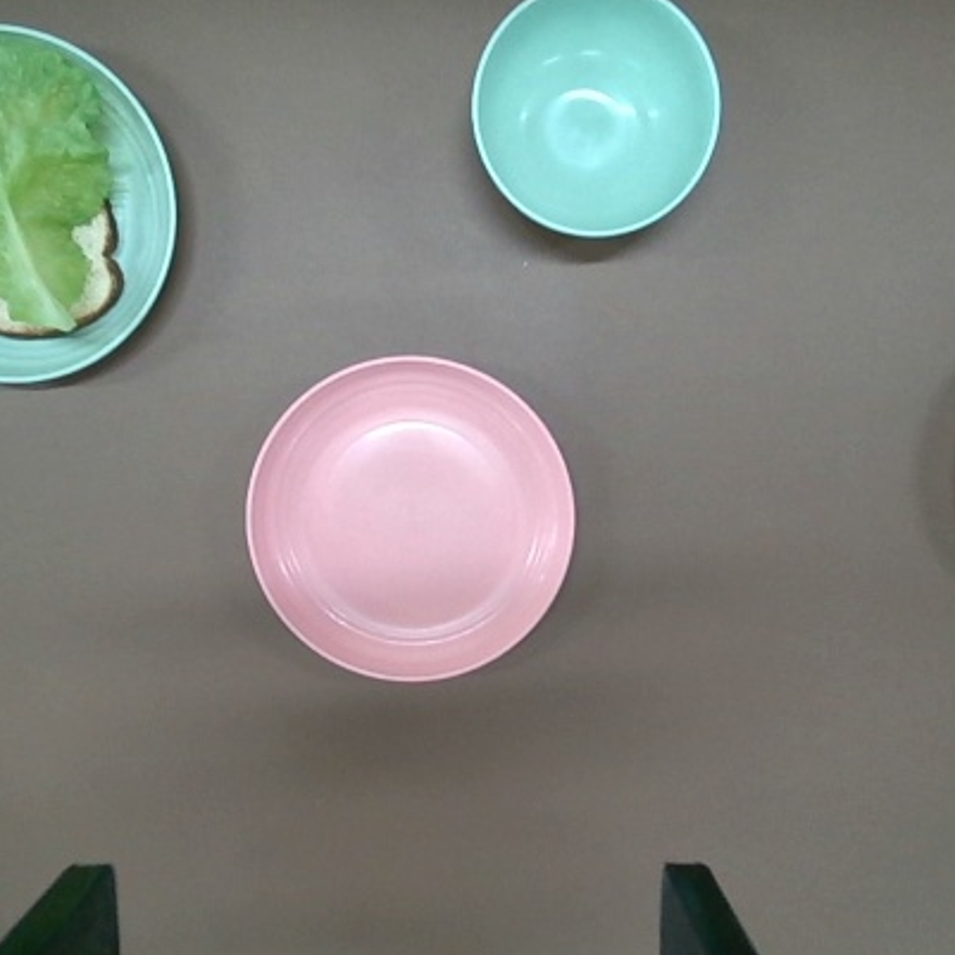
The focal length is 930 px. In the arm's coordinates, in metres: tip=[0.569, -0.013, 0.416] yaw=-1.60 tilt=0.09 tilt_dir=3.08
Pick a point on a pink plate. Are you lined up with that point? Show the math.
Pink plate: at (408, 496)
Where the gripper would land: (436, 520)
Offset right in the picture ≈ -0.016 m
Offset up in the picture ≈ 0.016 m
Picture right, in the arm's axes = (cos(yaw), sin(yaw)) = (cos(-1.60), sin(-1.60)) = (-0.029, -1.000)
Picture up, in the arm's axes = (-sin(yaw), cos(yaw)) = (1.000, -0.029)
Move = offset right × picture right + offset up × picture up = -0.016 × (-0.029, -1.000) + 0.016 × (1.000, -0.029) = (0.016, 0.016) m
Goal = tip + move = (0.569, -0.013) + (0.016, 0.016) = (0.585, 0.003) m
Distance to move = √(0.016² + 0.016²) = 0.023 m
Lined up (within 0.02 m)? 0.023 ≥ 0.02, so no
